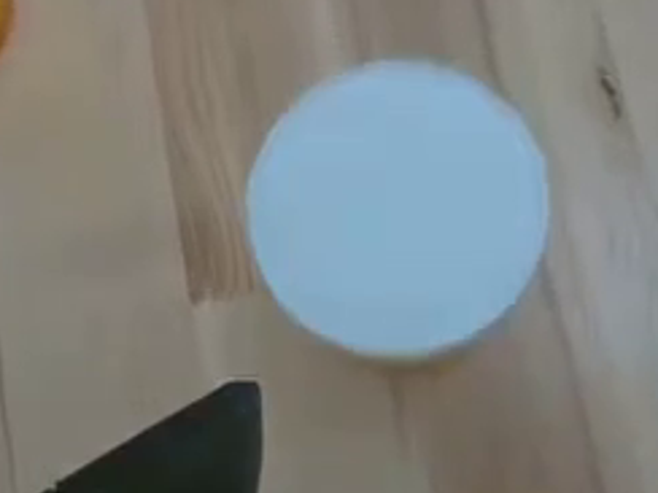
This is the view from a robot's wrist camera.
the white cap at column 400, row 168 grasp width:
44 mm
